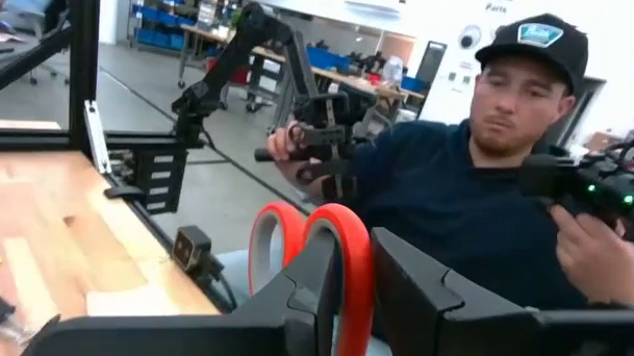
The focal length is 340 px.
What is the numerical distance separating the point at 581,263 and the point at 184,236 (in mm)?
471

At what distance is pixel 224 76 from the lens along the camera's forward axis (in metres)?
0.783

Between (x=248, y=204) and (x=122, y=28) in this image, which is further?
(x=122, y=28)

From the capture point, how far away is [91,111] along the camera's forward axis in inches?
25.77

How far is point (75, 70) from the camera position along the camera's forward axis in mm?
629

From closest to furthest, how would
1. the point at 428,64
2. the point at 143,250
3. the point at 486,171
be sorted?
the point at 143,250 < the point at 486,171 < the point at 428,64

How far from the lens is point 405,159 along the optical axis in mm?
707

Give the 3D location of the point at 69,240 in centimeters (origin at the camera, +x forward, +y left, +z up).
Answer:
(43.8, 32.5, -8.3)

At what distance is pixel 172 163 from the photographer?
0.838 m

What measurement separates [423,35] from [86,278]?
17.094 ft

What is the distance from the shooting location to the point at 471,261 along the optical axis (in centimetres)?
57.1

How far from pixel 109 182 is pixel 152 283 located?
28.8 cm

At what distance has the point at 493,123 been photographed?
0.586 metres

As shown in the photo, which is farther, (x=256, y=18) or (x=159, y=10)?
(x=159, y=10)

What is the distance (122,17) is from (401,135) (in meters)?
6.226

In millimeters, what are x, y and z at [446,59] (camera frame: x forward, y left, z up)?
(2547, -980, 895)

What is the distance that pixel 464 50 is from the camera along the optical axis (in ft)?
7.857

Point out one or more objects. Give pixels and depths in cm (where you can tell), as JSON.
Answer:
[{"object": "dark cap", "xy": [561, 52], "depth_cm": 53.1}, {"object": "red handles", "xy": [336, 249]}]
